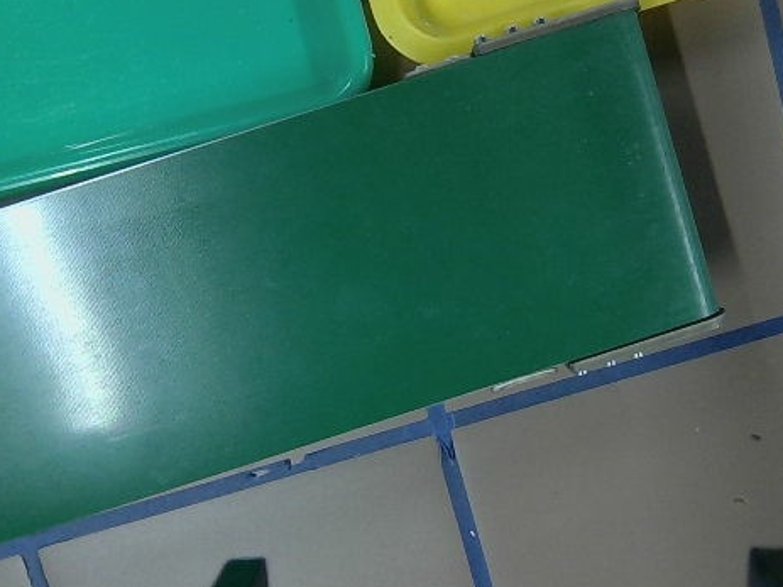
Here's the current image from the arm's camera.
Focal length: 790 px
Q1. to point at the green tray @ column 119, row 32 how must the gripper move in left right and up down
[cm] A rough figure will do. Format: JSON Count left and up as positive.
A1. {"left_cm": 19, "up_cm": 16}

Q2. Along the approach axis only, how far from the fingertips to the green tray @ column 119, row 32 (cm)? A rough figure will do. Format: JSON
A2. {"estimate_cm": 28}

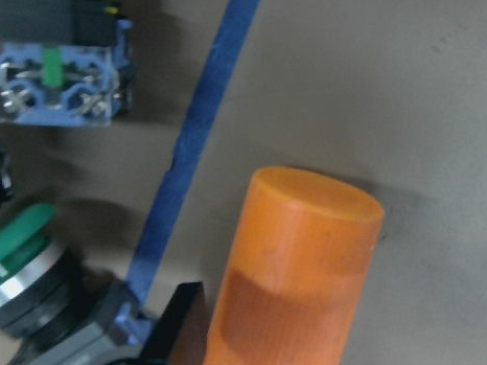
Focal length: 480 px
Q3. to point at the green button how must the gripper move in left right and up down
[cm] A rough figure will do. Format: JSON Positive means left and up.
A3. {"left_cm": 10, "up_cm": 1}

